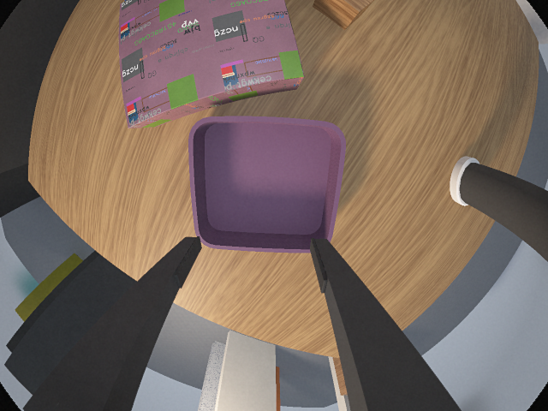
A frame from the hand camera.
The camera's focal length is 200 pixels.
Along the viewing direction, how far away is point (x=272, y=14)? 13.5 cm
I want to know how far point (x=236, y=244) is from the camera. 25.2 cm
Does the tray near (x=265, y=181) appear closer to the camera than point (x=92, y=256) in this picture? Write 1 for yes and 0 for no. 1
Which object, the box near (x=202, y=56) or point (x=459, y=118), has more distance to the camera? point (x=459, y=118)
